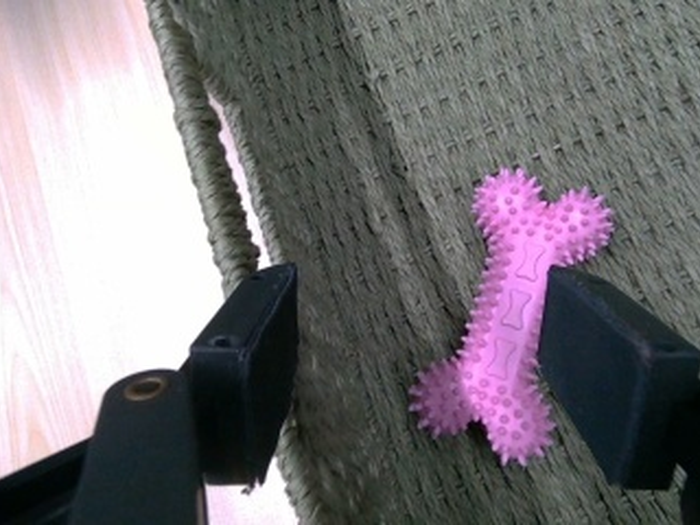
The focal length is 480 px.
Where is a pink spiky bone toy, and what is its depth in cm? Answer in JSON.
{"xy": [512, 318], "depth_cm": 18.8}
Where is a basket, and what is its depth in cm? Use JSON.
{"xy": [677, 108], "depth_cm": 21.8}
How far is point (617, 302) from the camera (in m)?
0.084
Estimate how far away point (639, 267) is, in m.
0.210
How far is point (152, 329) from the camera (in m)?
0.251
